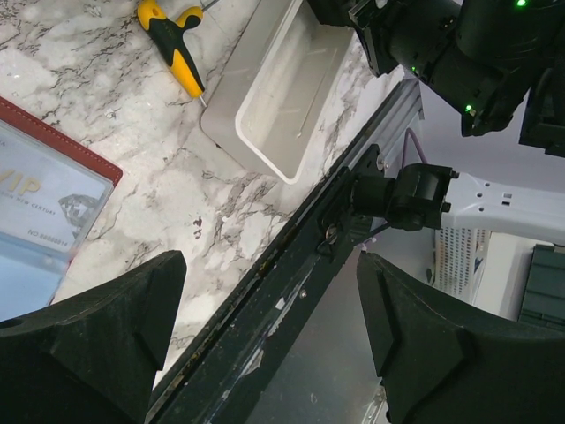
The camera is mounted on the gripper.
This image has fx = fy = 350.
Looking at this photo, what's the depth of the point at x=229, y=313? Somewhere near 38 cm.
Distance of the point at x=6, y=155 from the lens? It's about 20 cm away.
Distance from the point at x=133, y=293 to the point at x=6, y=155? That's roughly 17 cm.
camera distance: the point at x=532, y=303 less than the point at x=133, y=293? No.
